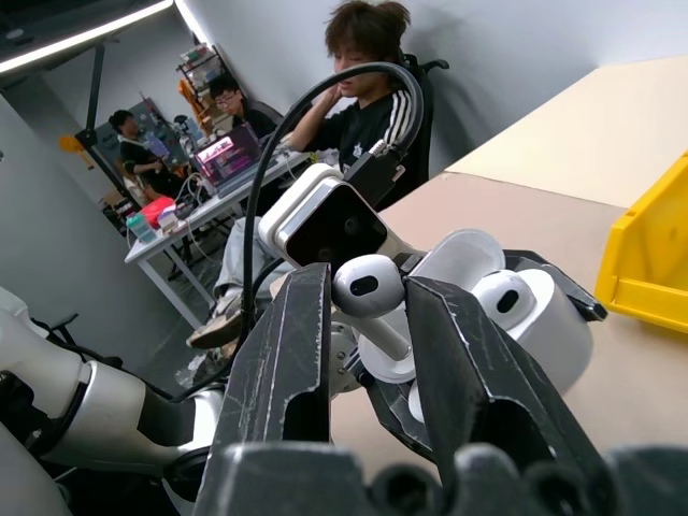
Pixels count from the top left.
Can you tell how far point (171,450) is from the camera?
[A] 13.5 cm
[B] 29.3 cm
B
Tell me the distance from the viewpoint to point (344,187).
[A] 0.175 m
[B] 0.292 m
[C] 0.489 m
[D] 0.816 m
A
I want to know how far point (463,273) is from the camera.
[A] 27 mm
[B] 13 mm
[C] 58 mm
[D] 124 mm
D
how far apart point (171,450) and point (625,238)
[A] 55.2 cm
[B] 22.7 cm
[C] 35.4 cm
C
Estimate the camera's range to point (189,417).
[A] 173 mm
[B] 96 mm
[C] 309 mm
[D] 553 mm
C
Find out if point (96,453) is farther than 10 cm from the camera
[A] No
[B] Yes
B
